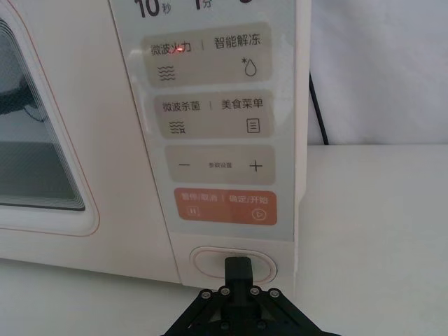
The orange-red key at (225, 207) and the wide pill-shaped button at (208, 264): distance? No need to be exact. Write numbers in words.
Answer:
fifty millimetres
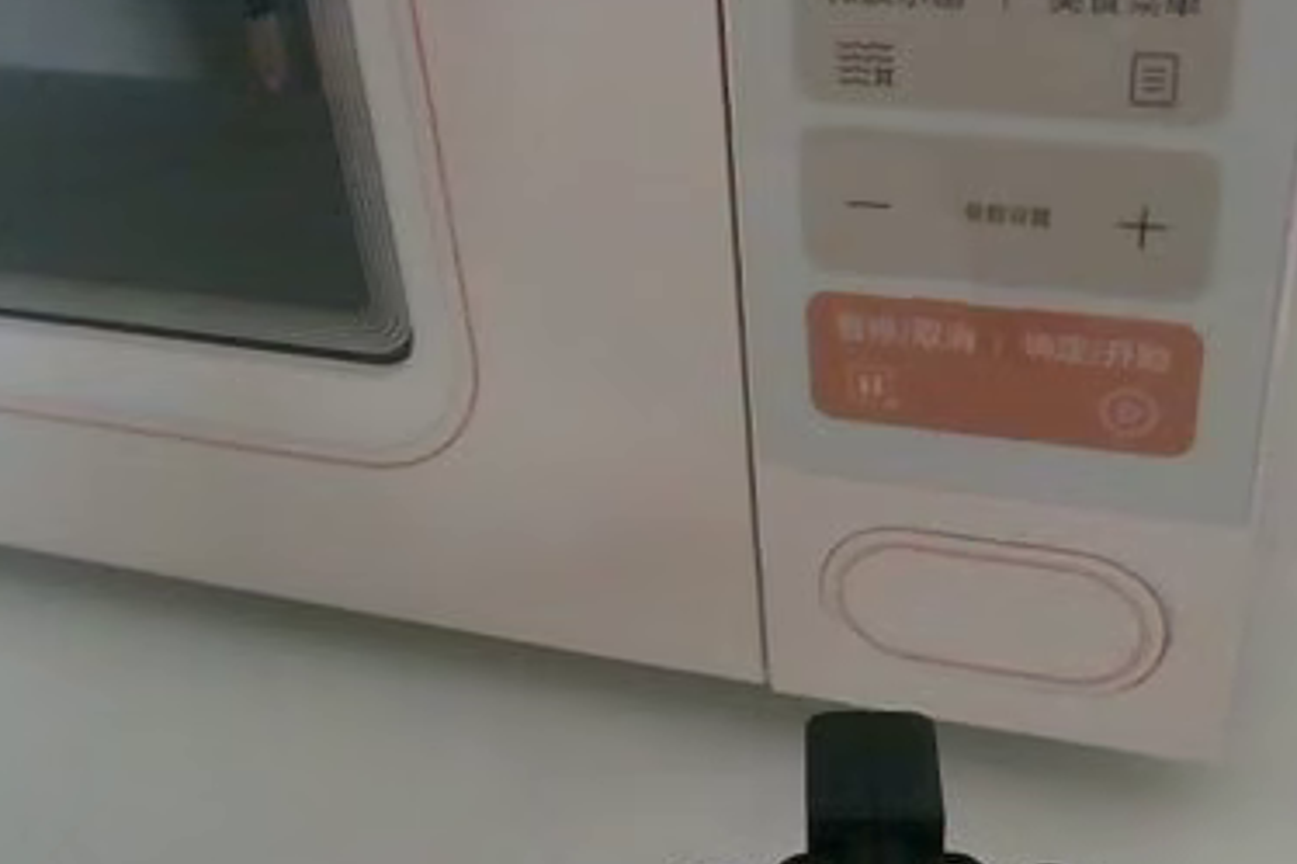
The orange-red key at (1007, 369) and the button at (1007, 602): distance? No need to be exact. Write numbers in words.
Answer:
forty-four millimetres
